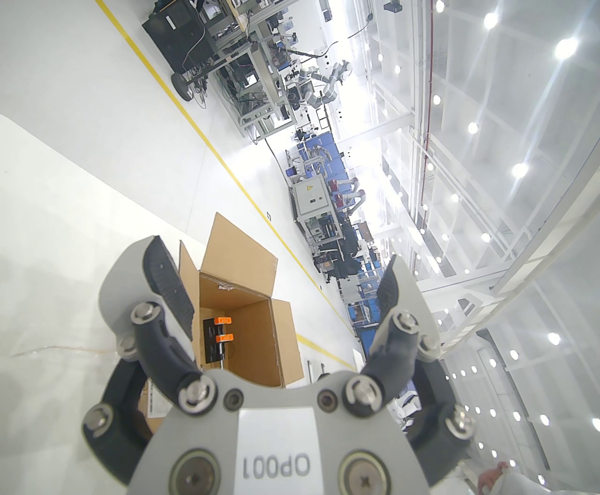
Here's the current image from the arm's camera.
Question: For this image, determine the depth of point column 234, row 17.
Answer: 195.8 centimetres.

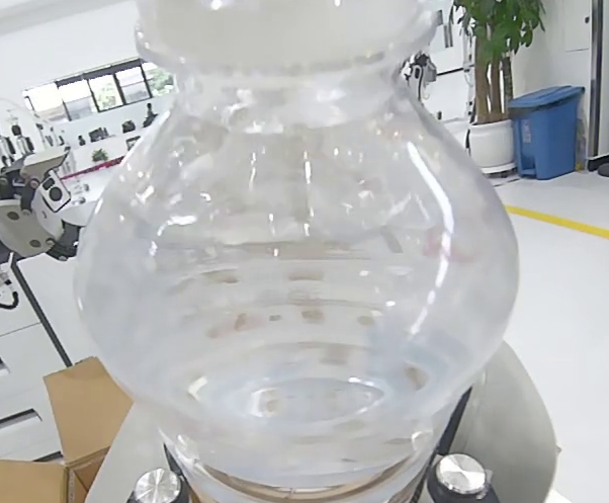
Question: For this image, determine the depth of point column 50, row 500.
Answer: 42.4 centimetres.

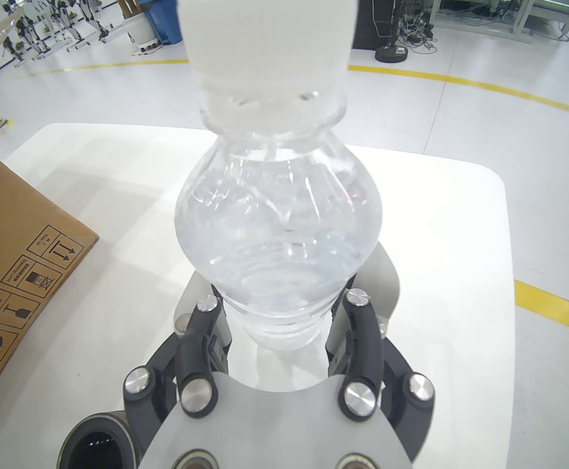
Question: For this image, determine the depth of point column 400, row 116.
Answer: 133.5 centimetres.

